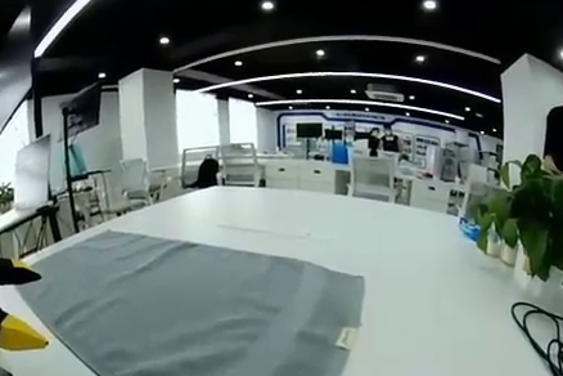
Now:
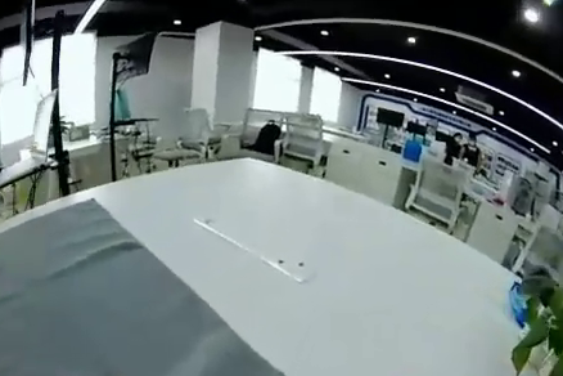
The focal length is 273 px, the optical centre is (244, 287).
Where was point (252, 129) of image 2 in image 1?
[190, 168]
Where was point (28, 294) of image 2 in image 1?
[115, 291]
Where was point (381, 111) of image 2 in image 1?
[299, 126]
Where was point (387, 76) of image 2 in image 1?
[299, 92]
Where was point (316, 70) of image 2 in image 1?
[231, 101]
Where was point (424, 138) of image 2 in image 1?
[344, 141]
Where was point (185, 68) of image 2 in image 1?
[113, 122]
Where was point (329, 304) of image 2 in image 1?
[355, 247]
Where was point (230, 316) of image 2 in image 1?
[305, 261]
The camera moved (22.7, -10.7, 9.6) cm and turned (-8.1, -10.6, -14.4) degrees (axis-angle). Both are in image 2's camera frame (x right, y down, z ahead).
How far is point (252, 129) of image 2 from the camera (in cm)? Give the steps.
Match in image 1: (190, 168)
Lens distortion: too large to triangulate
Depth ≈ 271.7 cm
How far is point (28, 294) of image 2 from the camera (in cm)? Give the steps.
Match in image 1: (115, 291)
Lens distortion: too large to triangulate
Depth ≈ 33.9 cm
